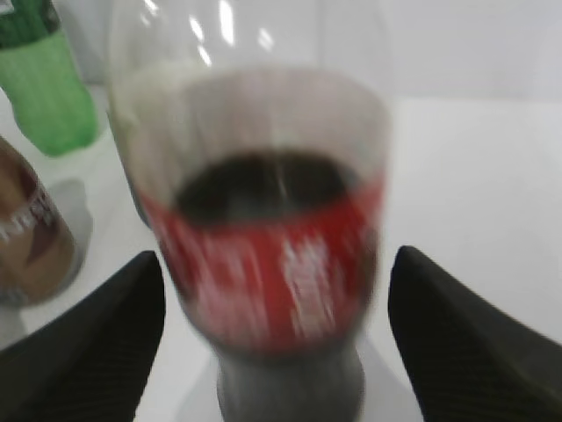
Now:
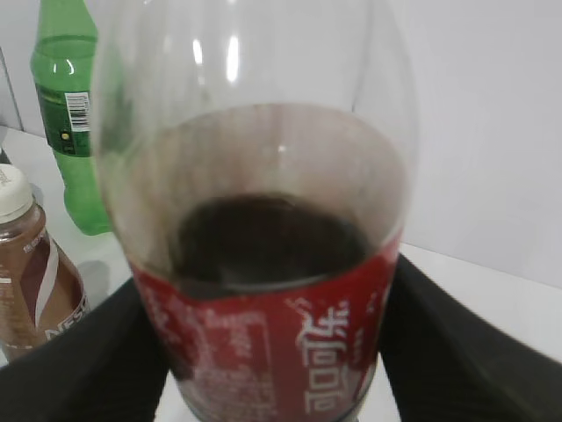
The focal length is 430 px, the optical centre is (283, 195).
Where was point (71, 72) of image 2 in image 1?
out of view
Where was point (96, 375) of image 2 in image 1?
on the gripper
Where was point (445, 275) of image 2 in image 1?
[490, 141]
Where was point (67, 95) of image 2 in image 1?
out of view
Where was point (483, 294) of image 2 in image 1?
[542, 152]
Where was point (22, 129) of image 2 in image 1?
out of view
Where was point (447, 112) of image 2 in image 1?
out of view
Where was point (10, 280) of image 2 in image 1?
out of view
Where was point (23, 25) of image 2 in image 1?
out of view
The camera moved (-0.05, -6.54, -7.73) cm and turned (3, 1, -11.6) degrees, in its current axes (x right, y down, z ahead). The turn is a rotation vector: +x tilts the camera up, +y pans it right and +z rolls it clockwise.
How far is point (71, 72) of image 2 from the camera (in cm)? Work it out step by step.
In image 1: out of view, so can't triangulate
Depth ≈ 29.8 cm
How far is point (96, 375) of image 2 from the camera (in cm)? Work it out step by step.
In image 1: it moves with the camera, so can't triangulate
Depth ≈ 6.8 cm
